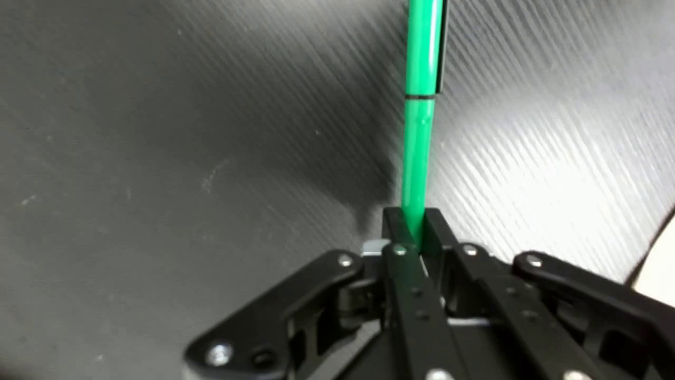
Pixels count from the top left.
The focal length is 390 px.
Report the depth difference of the green pen at pixel (419,131) with respect to pixel (600,329).
A. 0.050 metres B. 0.024 metres
Answer: A.
What's the camera depth reading for pixel (451,157)?
A. 0.378 metres B. 0.185 metres
Answer: B.
Give the 3D distance separating pixel (451,157) and the green pen at pixel (419,131).
A. 0.012 metres B. 0.040 metres C. 0.022 metres
Answer: B.
Estimate the true distance between pixel (119,229) and pixel (530,201).
A. 0.118 metres B. 0.068 metres C. 0.207 metres
Answer: C.
